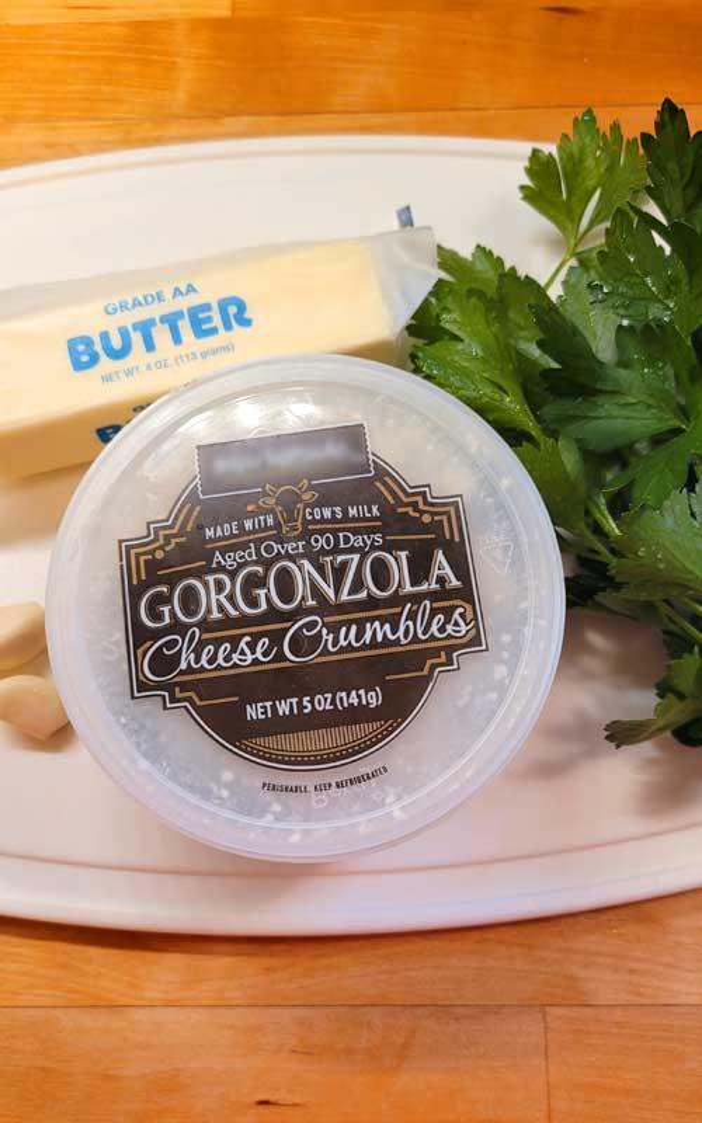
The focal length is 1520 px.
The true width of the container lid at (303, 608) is twelve centimetres.
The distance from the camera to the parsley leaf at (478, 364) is thirty-seven centimetres.
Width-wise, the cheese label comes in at eight centimetres.
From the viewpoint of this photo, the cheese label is thirty-six centimetres away.
